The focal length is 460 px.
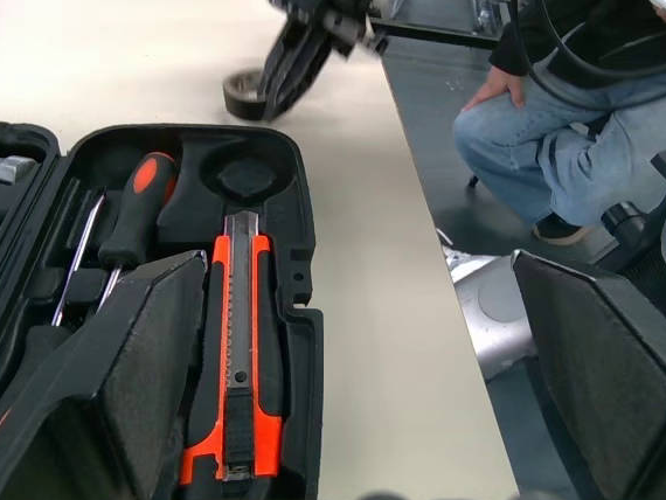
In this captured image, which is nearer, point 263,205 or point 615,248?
point 263,205

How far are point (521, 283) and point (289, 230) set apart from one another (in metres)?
0.163

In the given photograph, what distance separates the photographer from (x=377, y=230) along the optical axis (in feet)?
0.954

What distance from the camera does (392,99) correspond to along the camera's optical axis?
1.280 ft

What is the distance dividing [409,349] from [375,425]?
4.4cm

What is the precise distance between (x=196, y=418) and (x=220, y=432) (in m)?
0.012

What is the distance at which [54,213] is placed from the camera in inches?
9.62

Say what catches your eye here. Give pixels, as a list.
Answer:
- seated person (581, 113)

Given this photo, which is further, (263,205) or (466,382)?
(263,205)

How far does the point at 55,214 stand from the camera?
0.805 feet

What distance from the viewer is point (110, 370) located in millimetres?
61

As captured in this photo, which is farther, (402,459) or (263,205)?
(263,205)

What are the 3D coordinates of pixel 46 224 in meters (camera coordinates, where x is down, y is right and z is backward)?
(-0.013, -0.149, -0.236)

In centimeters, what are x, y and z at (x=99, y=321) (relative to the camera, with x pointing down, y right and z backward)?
(1.1, -3.5, -6.8)

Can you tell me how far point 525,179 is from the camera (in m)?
1.105

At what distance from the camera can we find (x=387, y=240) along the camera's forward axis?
0.286 meters

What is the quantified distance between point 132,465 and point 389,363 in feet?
0.582

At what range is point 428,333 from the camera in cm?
24.6
